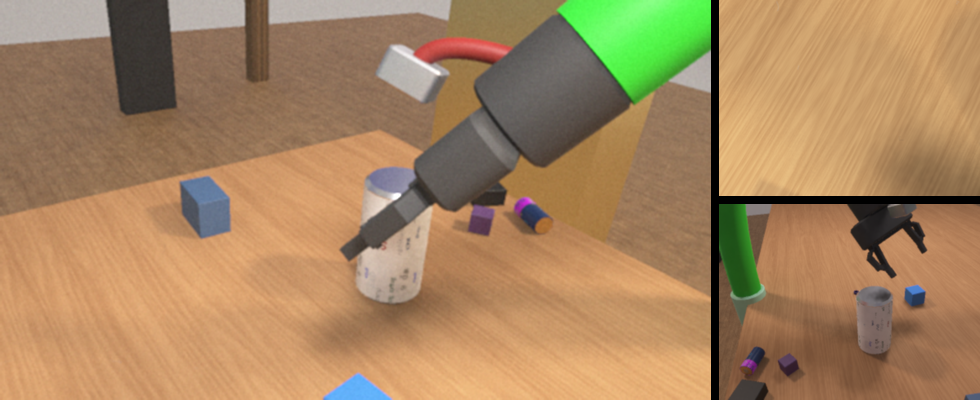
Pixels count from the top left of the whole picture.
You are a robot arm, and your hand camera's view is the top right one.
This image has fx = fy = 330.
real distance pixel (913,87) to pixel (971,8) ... 3.1 inches
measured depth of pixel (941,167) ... 8.9 inches
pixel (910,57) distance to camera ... 10.3 inches
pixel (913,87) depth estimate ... 9.9 inches
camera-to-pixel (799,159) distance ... 9.7 inches
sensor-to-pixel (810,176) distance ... 9.4 inches
